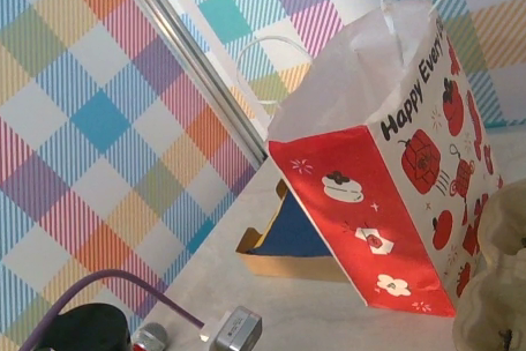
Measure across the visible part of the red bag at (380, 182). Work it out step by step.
Actual size ~ 20.7 cm
Endpoints: (311, 222), (483, 123)
Size in the image = sqrt((483 - 311)**2 + (222 - 123)**2) = 198 px
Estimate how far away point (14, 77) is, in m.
0.76
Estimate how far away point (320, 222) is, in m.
0.48
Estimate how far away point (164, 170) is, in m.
0.94
